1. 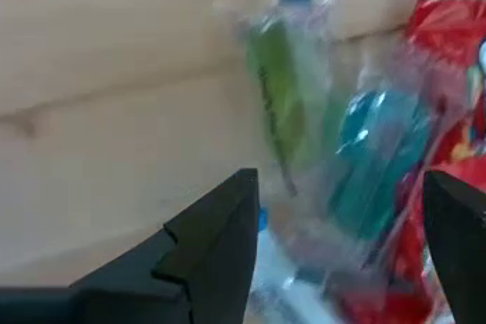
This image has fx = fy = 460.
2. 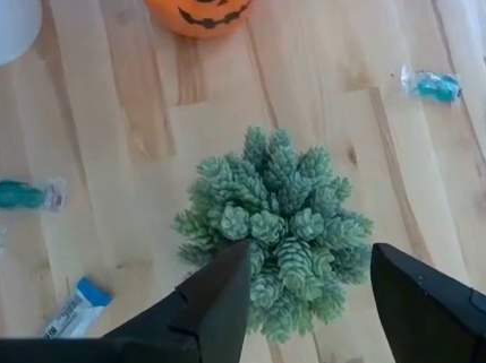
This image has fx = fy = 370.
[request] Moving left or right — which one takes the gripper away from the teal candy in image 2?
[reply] Right
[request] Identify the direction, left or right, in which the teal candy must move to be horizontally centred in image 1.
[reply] Left
